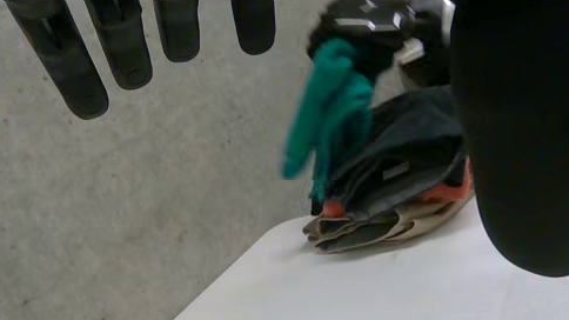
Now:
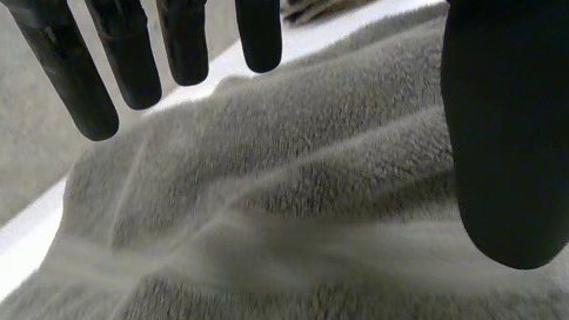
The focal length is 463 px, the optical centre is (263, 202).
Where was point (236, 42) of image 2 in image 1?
[251, 250]
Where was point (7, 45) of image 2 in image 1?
[38, 269]
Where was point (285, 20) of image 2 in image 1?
[313, 244]
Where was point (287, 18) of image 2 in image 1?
[316, 242]
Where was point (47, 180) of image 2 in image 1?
out of view
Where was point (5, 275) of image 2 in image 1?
out of view
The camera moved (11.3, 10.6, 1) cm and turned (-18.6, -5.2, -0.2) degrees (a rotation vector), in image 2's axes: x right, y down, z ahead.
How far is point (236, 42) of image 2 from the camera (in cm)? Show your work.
In image 1: (251, 250)
Lens distortion: small
Without the rotation = (251, 250) rotated by (18.6, 5.2, 0.2) degrees = (294, 98)
Disparity in x = 294 - 236 = 58 px
Pixels from centre = 294 - 263 = 31 px
Depth = (focal length · move right - pixels from centre · move ahead) / disparity = (463 · 11.3 - 31 · 1) / 58 = (5231.9 - 31) / 58 = 5200.9 / 58 = 89.7 cm
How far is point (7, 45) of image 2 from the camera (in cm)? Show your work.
In image 1: (38, 269)
Lens distortion: small
Without the rotation = (38, 269) rotated by (18.6, 5.2, 0.2) degrees = (87, 117)
Disparity in x = 87 - 7 = 80 px
Pixels from centre = 87 - 263 = -176 px
Depth = (focal length · move right - pixels from centre · move ahead) / disparity = (463 · 11.3 - (-176) · 1) / 80 = (5231.9 - (-176)) / 80 = 5407.9 / 80 = 67.6 cm
